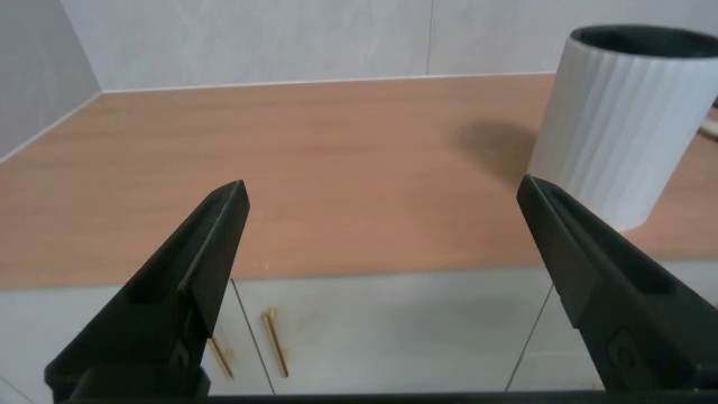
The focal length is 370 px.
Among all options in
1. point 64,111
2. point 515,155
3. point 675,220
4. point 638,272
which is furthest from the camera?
point 64,111

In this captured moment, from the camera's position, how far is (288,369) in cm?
58.0

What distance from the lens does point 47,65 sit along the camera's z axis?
0.721 meters

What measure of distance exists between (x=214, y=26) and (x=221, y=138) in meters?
0.313

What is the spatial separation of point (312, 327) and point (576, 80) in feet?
1.431

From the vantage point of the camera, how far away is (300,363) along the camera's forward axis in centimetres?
56.7

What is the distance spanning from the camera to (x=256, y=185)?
0.534m

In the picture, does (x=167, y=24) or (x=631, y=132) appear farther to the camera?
(x=167, y=24)

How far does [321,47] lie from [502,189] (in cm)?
55.2

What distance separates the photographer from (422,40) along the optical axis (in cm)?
84.1

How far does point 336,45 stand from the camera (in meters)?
0.835

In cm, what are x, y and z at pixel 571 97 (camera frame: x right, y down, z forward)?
(23.6, -12.1, 39.7)

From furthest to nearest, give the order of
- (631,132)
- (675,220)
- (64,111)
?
1. (64,111)
2. (675,220)
3. (631,132)

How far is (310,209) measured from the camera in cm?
49.0

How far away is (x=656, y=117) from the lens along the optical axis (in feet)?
1.159

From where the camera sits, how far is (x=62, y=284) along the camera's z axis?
15.71 inches

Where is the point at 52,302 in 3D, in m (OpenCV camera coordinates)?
(-0.360, 0.113, 0.421)

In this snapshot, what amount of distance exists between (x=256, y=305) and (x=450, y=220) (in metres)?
0.268

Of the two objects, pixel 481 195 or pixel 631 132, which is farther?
pixel 481 195

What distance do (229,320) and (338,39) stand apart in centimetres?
65.1

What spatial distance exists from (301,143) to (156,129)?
0.298m

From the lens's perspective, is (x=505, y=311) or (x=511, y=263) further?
(x=505, y=311)

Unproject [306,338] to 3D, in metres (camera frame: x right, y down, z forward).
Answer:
(-0.073, 0.187, 0.514)
